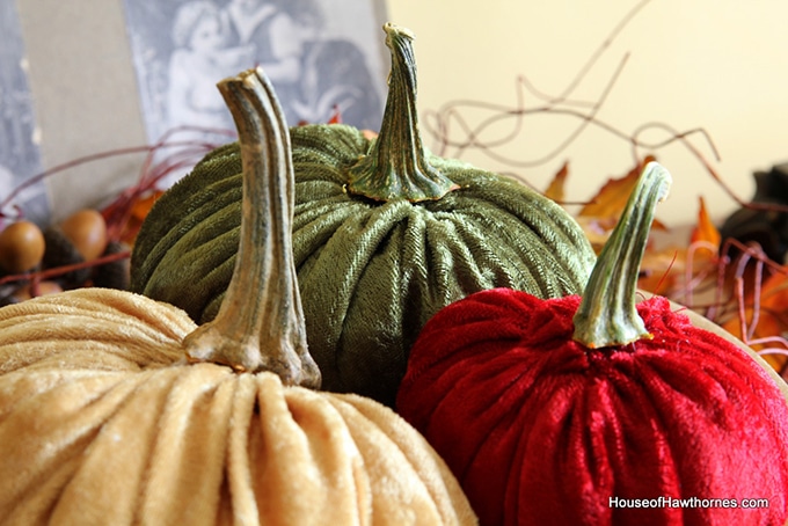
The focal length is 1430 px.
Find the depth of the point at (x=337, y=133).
~19.0 inches
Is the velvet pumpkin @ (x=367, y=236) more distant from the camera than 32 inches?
no
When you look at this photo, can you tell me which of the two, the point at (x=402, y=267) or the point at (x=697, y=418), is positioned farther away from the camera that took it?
the point at (x=402, y=267)
